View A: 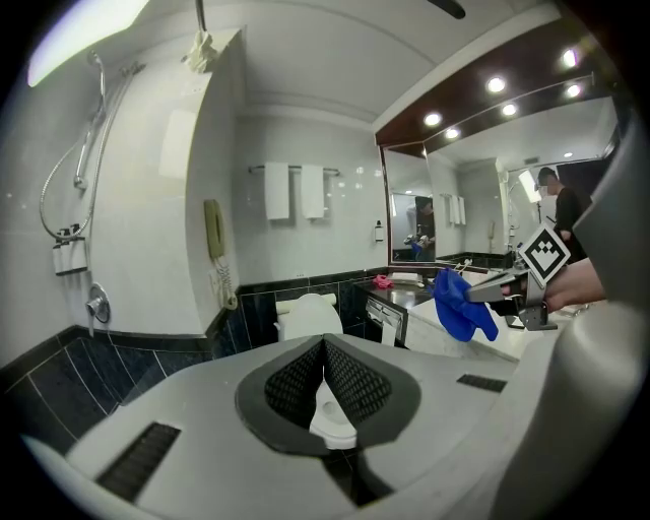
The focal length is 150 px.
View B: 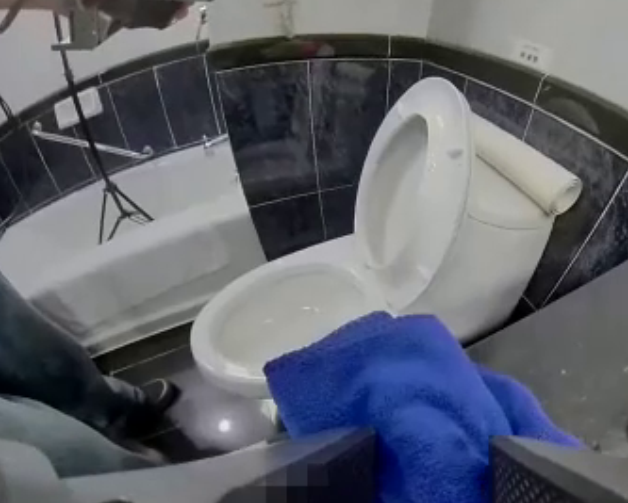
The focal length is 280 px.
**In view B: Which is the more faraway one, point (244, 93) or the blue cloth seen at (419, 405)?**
It's point (244, 93).

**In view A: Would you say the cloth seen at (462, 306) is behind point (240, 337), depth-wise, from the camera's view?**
no

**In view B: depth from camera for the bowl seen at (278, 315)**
The depth is 78.4cm.

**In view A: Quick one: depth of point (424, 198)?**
Around 107.5cm.

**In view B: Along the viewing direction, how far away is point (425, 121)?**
Maybe 46.7cm.

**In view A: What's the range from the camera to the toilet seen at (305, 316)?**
It's roughly 84.8cm from the lens.

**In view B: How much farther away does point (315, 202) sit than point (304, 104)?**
Just about 21.8cm.

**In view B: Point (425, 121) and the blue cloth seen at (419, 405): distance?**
Roughly 49.4cm.

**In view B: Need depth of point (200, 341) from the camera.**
Somewhere near 66.8cm.

